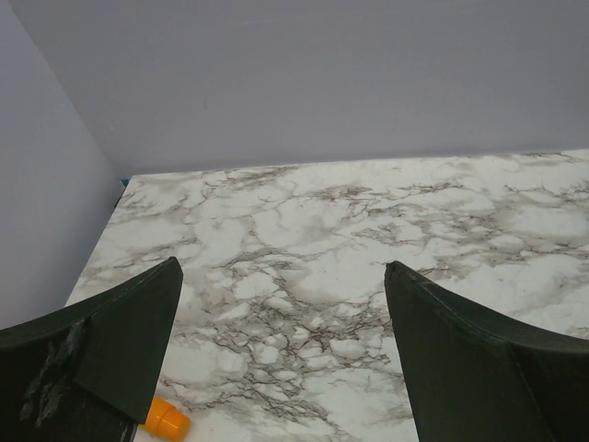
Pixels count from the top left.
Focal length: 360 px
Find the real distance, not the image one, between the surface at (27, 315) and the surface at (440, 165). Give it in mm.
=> ~650 millimeters
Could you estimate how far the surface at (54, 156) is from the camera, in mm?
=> ~534 millimeters
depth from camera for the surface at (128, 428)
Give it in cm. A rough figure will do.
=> ~10 centimeters
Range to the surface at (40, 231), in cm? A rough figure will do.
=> ~50 centimeters
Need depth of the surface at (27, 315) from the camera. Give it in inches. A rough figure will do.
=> ~18 inches
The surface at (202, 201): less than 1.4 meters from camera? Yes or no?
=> yes
